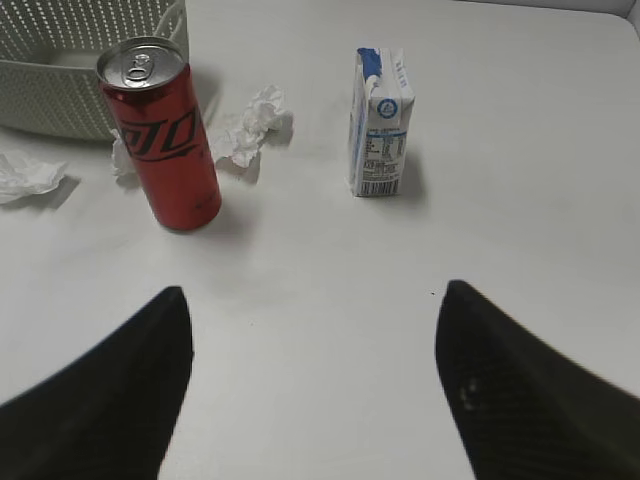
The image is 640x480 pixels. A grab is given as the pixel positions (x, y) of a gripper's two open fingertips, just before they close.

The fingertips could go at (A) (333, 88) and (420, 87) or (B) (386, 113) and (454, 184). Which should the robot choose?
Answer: A

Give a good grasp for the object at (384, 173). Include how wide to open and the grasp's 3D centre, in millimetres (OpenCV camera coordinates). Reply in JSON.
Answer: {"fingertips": [[344, 105], [417, 103]], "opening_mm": 57, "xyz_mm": [45, -91, 380]}

